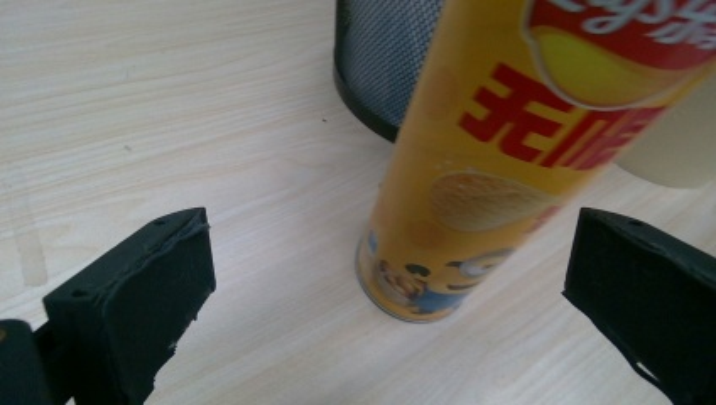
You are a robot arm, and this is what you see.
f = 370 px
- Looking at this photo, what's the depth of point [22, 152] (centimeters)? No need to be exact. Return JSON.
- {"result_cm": 22}
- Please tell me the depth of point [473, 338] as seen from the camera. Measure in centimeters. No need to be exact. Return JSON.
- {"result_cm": 20}
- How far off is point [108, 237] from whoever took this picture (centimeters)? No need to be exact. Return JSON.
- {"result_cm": 20}
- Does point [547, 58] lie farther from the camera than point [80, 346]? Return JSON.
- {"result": true}
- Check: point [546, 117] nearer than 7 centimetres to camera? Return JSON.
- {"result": false}
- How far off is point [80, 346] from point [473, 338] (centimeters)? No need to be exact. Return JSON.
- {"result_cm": 19}
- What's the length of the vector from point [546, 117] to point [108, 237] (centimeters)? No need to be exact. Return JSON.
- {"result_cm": 22}
